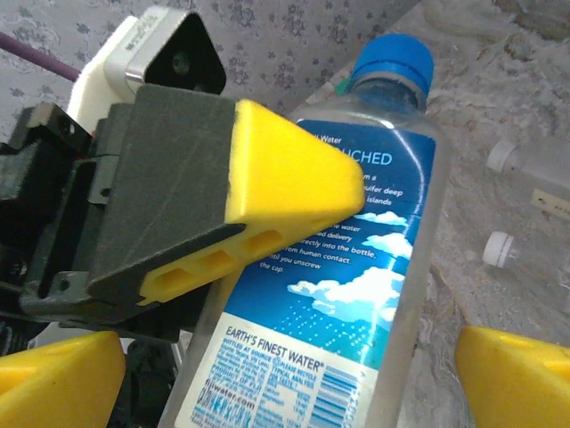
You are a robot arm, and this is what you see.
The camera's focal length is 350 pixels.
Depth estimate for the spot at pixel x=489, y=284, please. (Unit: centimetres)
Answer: 34.4
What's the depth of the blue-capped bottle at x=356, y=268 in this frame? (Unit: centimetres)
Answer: 8.6
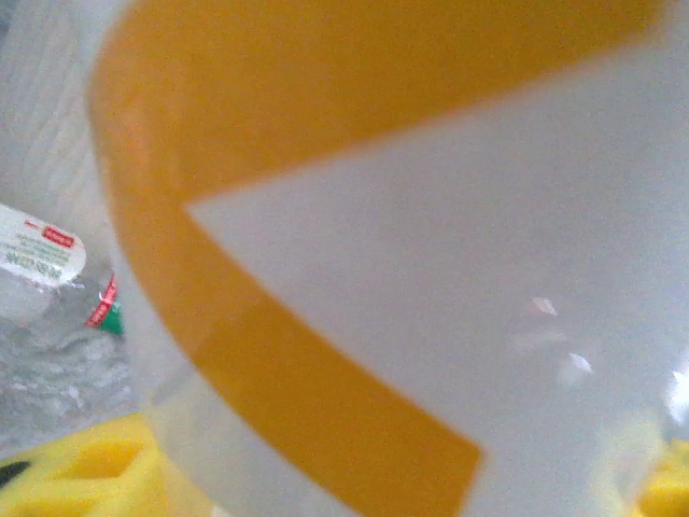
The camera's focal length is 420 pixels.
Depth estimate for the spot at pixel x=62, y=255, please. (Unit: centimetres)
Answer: 26.3
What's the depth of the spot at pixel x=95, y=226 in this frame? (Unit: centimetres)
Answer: 28.3
